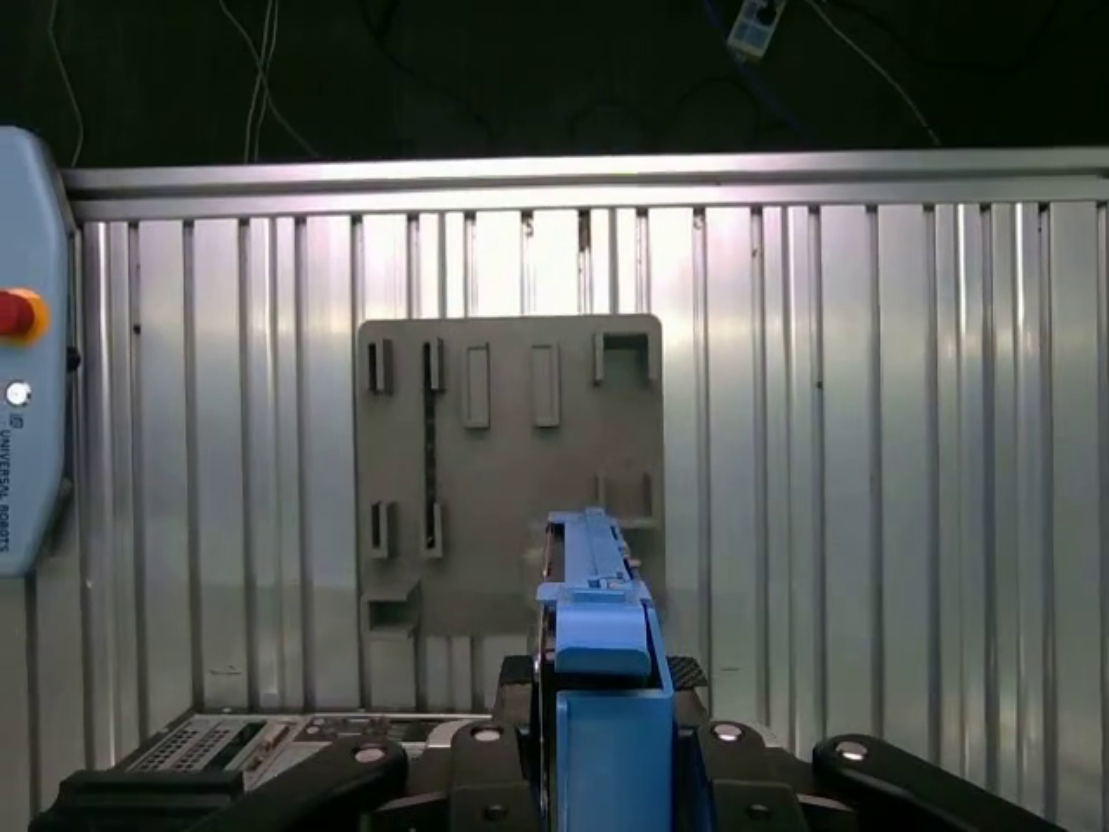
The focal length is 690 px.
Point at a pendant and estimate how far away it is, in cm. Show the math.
Position in the image: (28, 380)
Edge pixels: (39, 143), (39, 555)
Apparent span = 555 - 143 = 412 px
True span ≈ 27.2 cm
Distance from the camera = focal length · true span / apparent span = 690 · 27.2 / 412 = 45.6 cm
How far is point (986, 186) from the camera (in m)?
0.473
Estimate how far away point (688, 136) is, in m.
1.300
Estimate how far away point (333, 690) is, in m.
0.483
